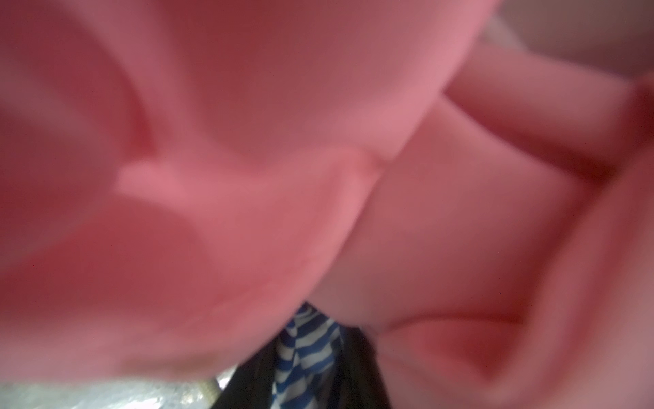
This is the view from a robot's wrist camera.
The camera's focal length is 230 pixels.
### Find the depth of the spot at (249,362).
7.1 cm

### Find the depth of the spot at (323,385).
8.9 cm

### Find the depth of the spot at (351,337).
8.1 cm

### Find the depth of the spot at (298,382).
8.8 cm

